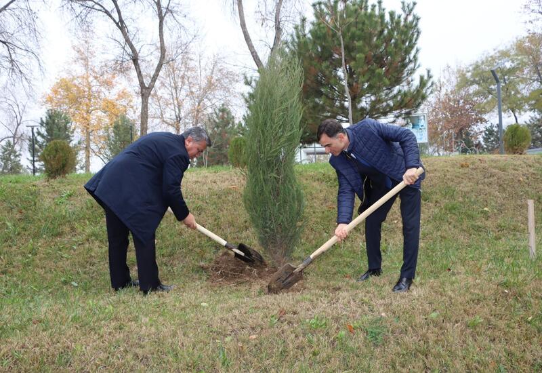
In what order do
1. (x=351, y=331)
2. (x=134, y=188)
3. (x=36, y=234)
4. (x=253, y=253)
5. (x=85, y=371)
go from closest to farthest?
(x=85, y=371) → (x=351, y=331) → (x=134, y=188) → (x=253, y=253) → (x=36, y=234)

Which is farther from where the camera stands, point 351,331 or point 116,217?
point 116,217

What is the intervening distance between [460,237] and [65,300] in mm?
6168

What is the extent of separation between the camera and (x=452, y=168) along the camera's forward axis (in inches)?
388

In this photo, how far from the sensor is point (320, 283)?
15.7ft

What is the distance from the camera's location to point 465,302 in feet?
11.7

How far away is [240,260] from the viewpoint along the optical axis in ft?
18.1

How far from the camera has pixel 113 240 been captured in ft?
15.3

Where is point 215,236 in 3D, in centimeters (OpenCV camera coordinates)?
(-70, 64, 523)

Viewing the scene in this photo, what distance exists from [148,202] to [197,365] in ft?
6.76

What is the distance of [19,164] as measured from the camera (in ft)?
145

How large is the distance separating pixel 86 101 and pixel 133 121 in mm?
3970

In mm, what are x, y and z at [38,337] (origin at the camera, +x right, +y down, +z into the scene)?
(-1718, 1113, 3025)

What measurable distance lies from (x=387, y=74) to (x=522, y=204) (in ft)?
20.9

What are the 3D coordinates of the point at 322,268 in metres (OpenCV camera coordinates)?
(0.72, 1.15, 5.79)

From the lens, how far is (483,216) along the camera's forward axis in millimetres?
7953

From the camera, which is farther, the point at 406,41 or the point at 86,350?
the point at 406,41

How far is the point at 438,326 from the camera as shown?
3.28m

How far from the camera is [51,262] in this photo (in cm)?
596

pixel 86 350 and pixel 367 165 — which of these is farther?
pixel 367 165

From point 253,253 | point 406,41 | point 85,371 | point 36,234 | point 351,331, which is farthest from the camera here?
point 406,41

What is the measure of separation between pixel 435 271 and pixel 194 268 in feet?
10.7

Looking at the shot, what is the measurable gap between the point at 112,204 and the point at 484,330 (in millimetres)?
3622
